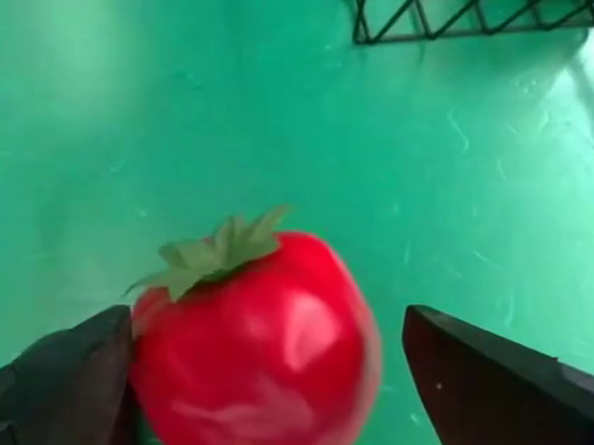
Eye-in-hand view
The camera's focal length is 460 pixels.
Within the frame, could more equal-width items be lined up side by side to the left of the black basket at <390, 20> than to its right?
yes
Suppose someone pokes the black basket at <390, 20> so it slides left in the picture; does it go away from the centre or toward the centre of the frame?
toward the centre
